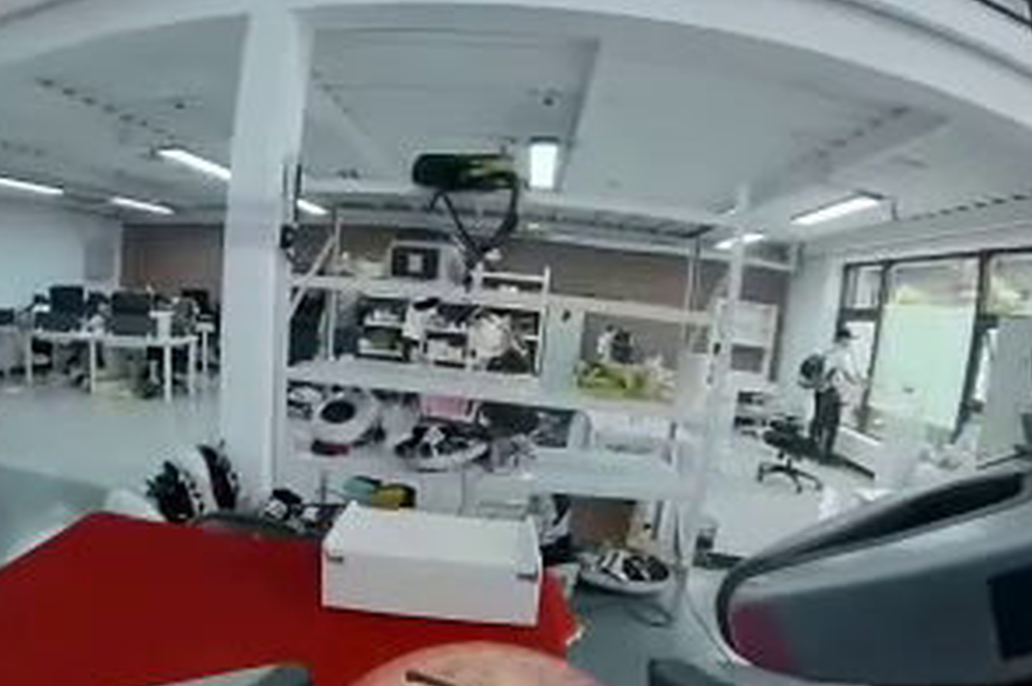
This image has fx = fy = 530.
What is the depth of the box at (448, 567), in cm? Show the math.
True span ≈ 24.5 cm
Edges: (322, 554), (542, 577)
Span in the image = sqrt((542 - 322)^2 + (577 - 554)^2) = 221 px
Distance = focal length * true span / span in the image = 530 * 24.5 / 221 = 58.8 cm
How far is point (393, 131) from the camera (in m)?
4.322
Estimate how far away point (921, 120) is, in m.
2.327
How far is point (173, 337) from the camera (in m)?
5.572
